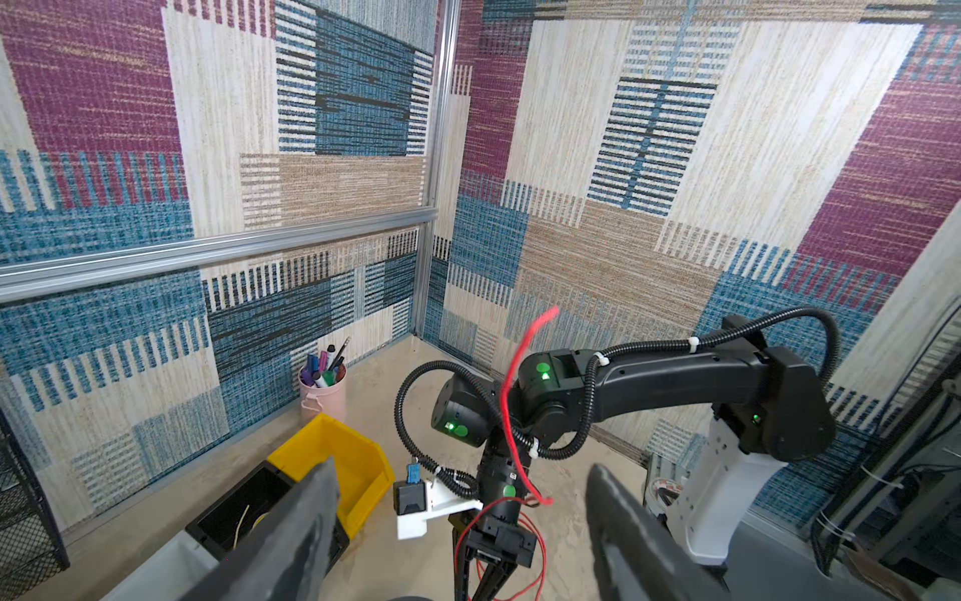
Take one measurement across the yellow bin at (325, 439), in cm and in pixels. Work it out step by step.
Real size ~ 18.6 cm
Edge pixels: (299, 430), (376, 503)
Apparent size = sqrt((376 - 299)**2 + (503 - 430)**2) = 106 px
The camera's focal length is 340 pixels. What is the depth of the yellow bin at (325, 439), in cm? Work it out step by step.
Distance from the camera = focal length * real size / apparent size = 340 * 18.6 / 106 = 59.7 cm
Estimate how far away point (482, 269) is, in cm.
93.6
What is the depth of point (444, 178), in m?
0.922
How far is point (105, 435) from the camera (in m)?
0.520
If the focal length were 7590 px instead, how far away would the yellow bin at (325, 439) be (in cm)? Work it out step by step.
Distance from the camera = focal length * real size / apparent size = 7590 * 18.6 / 106 = 1331.8 cm
